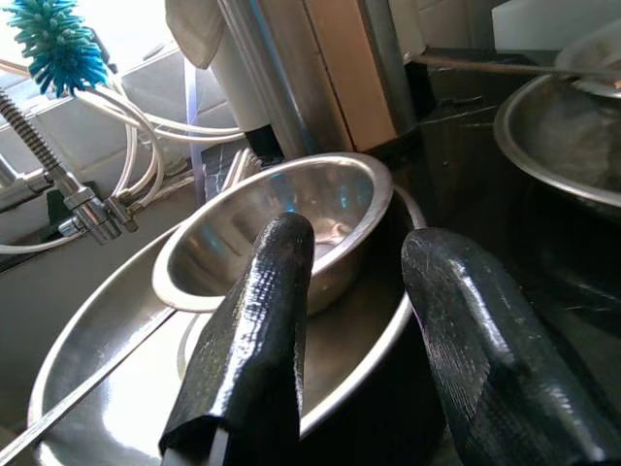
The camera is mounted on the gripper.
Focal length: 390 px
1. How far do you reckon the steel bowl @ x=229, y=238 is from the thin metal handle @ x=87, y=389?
9.9 centimeters
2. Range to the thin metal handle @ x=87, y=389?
17.1 centimeters
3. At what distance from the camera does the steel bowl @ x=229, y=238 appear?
22.4 centimeters
